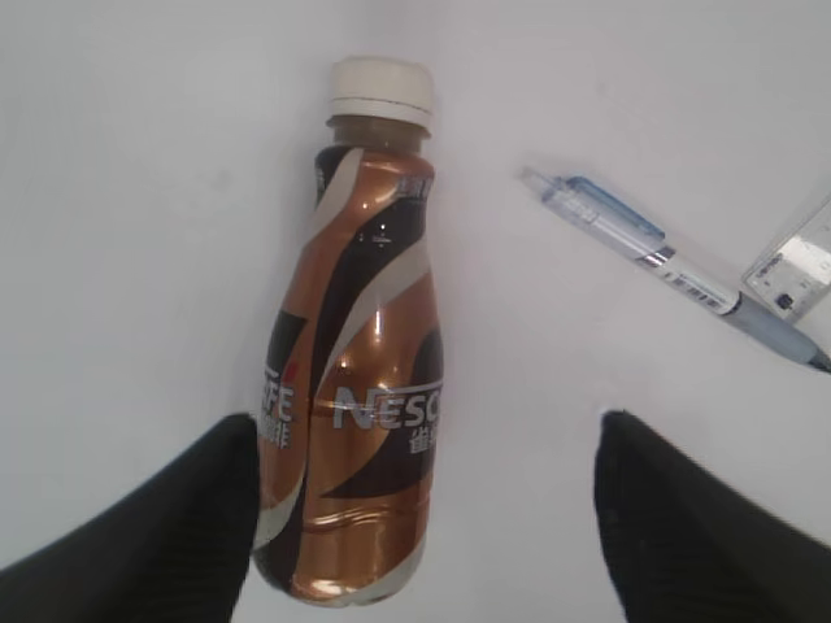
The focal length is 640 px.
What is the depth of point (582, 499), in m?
0.260
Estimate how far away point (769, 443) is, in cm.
26.5
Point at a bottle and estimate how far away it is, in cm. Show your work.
Pixel: (365, 377)
Opposite edges: (274, 324), (440, 340)
Apparent size = √((440 − 274)² + (340 − 324)²) = 167 px
True size ≈ 5.1 cm
Distance = focal length × true size ÷ apparent size = 640 × 5.1 ÷ 167 = 19.5 cm
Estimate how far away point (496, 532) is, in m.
0.258
